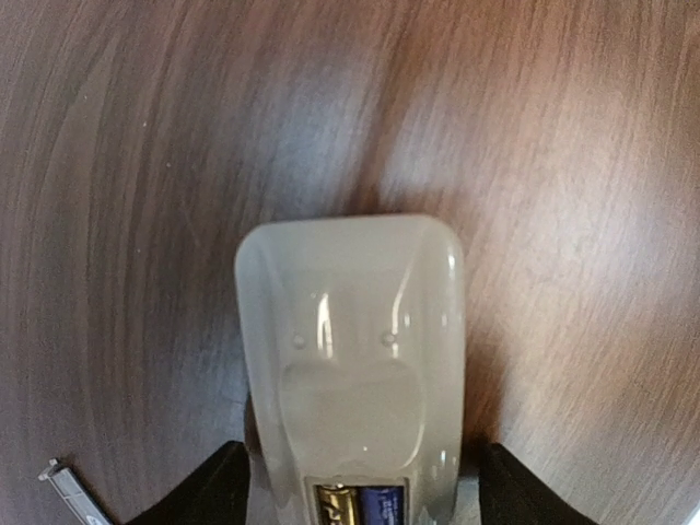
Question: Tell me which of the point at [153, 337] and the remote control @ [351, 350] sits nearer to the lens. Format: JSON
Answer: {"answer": "remote control @ [351, 350]"}

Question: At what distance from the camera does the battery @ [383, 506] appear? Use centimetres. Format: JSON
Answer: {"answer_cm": 7.4}

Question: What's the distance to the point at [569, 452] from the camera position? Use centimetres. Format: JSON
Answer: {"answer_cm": 9.1}

